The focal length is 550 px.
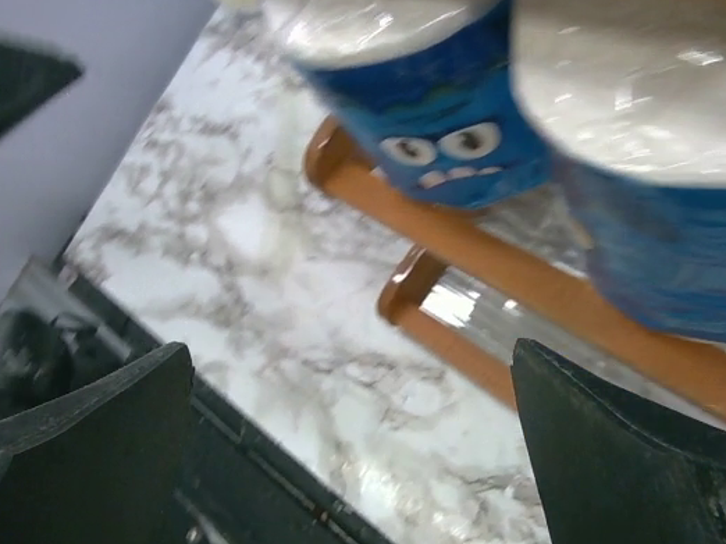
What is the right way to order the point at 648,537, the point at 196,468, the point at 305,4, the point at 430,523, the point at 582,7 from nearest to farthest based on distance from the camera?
the point at 648,537 → the point at 582,7 → the point at 305,4 → the point at 430,523 → the point at 196,468

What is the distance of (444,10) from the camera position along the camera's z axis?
156mm

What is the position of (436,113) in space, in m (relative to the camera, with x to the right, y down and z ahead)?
(0.025, -0.054, 0.187)

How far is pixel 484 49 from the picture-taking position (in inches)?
6.51

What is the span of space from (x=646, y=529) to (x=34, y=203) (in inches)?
31.32

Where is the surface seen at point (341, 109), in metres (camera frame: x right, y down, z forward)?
(-0.008, -0.060, 0.203)

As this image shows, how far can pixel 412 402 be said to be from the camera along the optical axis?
396 millimetres

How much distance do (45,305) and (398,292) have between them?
0.51 metres

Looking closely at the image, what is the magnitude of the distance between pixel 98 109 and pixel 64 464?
2.435 feet

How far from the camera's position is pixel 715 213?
11.1 cm

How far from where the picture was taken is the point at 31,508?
7.9cm

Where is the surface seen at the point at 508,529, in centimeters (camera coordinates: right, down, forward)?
(9.0, 16.0, 33.4)

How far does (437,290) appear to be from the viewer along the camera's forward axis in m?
0.41

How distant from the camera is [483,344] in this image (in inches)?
15.08

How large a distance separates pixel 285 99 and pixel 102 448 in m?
0.54

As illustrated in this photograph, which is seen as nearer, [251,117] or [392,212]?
[392,212]

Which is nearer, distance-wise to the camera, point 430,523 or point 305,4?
point 305,4

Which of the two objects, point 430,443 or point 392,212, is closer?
point 392,212

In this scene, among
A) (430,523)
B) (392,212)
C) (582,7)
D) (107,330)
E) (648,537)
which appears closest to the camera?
(648,537)

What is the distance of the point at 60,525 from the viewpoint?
3.38 inches

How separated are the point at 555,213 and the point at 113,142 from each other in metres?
0.69

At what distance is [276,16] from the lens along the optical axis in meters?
0.19
